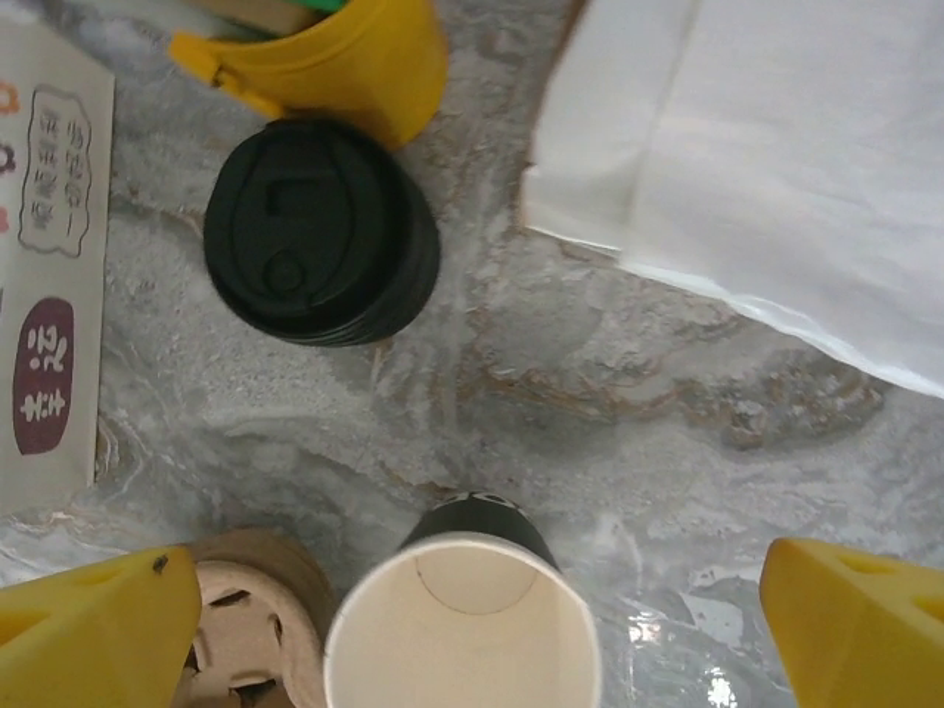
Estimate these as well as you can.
**Which half of the picture (left or right) would you mask so that the lids disappears?**
left

**Would 'it's to the right of the lids' be a correct hint for locating the cup in this photo?**
yes

**Would lifting the printed box @ (44, 251) straight up in the picture leave it on the left side of the image?**
yes

**If a curtain were drawn across the photo starting from the left edge, would the printed box @ (44, 251) be hidden before the centre is?**
yes

